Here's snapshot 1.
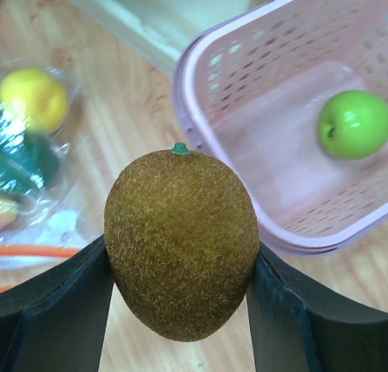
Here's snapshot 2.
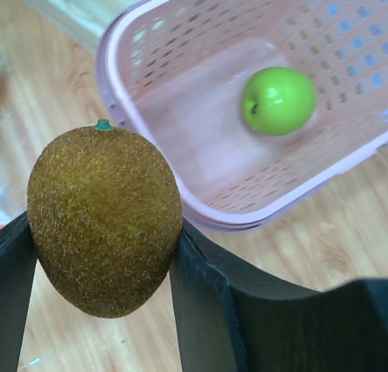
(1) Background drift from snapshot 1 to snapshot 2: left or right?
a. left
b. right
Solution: a
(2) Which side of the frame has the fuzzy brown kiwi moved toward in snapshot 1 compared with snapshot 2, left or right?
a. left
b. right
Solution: b
